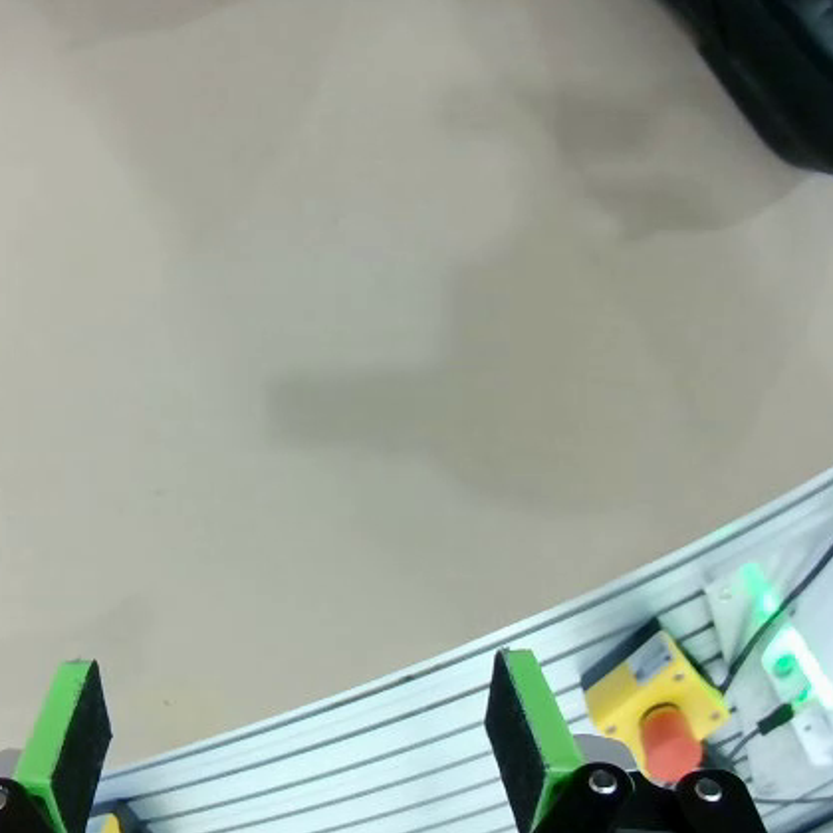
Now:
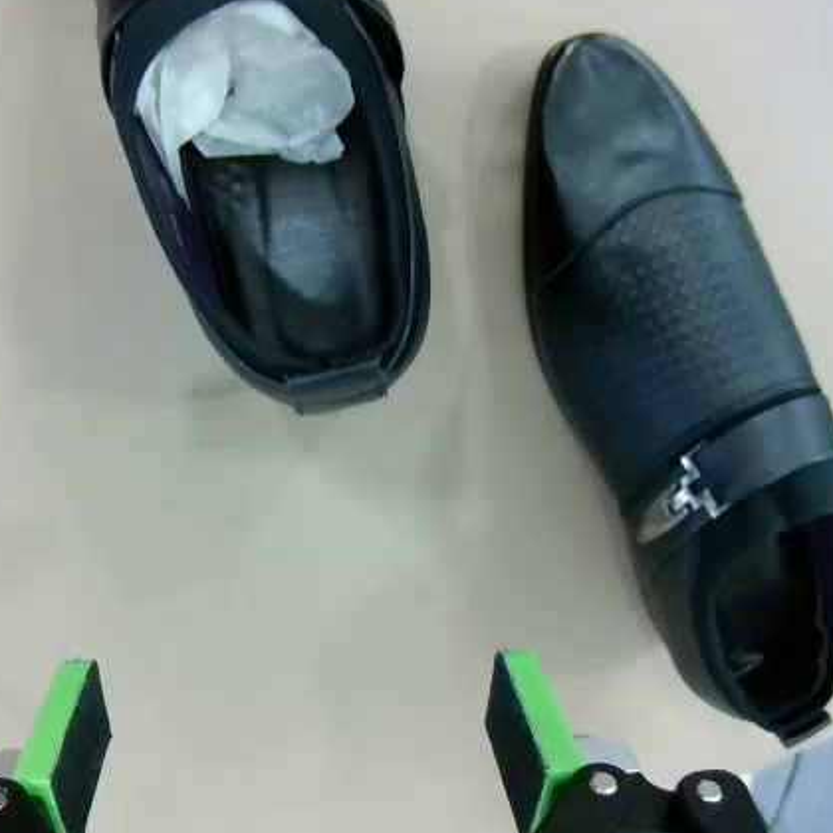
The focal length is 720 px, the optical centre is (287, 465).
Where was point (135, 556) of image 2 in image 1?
[195, 181]
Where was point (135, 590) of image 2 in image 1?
[202, 220]
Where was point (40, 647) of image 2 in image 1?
[116, 330]
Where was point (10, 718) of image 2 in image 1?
[99, 442]
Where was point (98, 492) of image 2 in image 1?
[146, 126]
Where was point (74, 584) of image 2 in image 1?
[139, 236]
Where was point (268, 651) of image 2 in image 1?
[360, 254]
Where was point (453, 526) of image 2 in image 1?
[511, 62]
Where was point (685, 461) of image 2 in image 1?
out of view
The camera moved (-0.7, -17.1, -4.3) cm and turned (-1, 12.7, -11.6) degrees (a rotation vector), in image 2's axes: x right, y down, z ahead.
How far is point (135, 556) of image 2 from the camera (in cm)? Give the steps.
Same point in image 1: (195, 181)
Lens distortion: too large to triangulate
Estimated depth: about 30.5 cm
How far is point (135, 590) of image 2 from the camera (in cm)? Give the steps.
Same point in image 1: (202, 220)
Lens distortion: too large to triangulate
Estimated depth: about 31.0 cm
